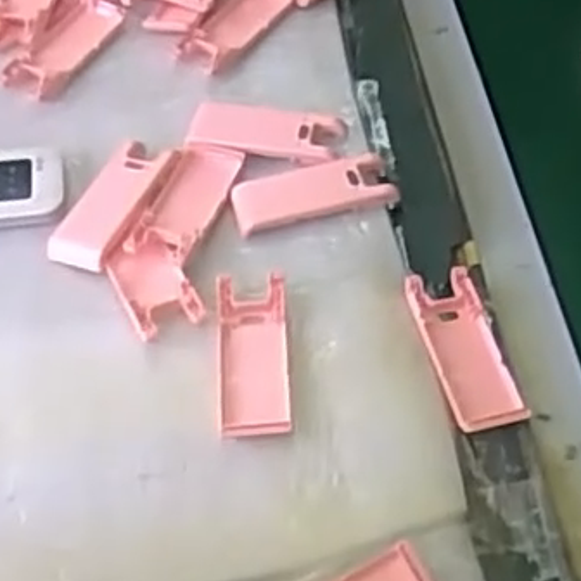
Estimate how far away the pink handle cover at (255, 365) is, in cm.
58.3
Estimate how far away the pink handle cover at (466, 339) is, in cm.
59.9
